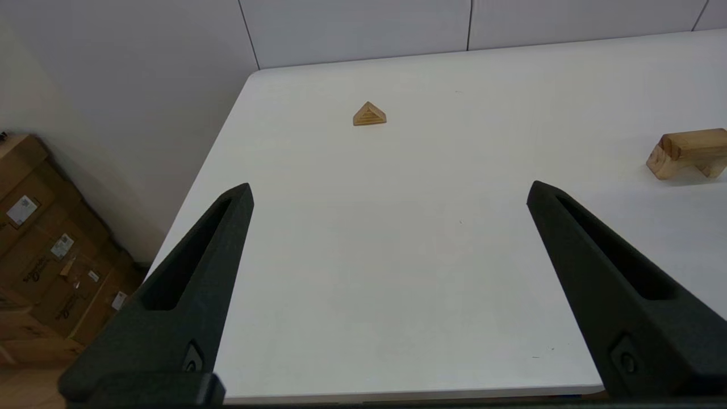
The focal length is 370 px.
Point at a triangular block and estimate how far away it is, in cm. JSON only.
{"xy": [370, 115], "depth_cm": 52.4}
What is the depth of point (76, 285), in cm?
102.3
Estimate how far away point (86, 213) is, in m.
1.051
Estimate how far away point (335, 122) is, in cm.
54.4
